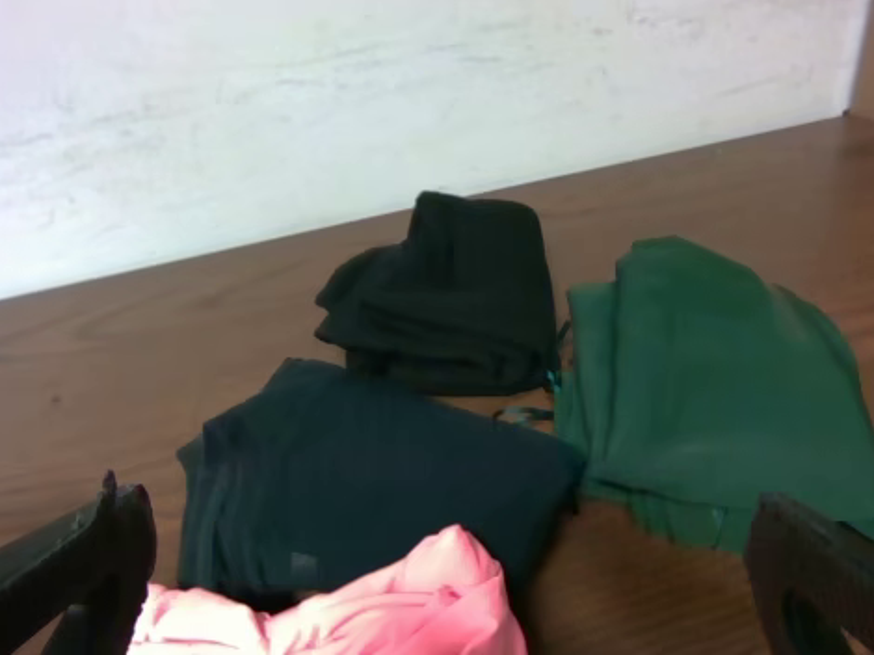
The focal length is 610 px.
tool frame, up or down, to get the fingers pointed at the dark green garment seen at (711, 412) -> down
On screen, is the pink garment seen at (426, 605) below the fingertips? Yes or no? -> yes
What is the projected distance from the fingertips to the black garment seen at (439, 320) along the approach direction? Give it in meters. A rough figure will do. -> 0.24 m
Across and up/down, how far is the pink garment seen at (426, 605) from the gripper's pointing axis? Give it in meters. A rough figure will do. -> left 0.01 m and down 0.10 m
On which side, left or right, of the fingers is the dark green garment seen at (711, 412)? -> right
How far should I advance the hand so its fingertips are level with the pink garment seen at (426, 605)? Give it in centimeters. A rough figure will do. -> 8 cm
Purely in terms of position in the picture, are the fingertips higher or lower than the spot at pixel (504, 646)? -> higher
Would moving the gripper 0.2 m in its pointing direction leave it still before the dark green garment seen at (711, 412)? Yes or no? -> no
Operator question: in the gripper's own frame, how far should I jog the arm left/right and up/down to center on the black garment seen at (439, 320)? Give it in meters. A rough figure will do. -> left 0.01 m and down 0.07 m
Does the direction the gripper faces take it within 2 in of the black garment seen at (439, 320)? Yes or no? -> no
